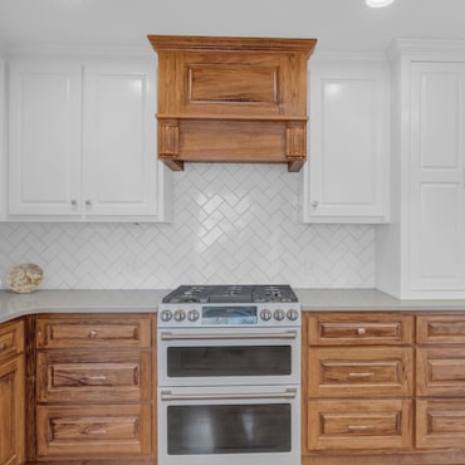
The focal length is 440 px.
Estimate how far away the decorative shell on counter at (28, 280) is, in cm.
280.3
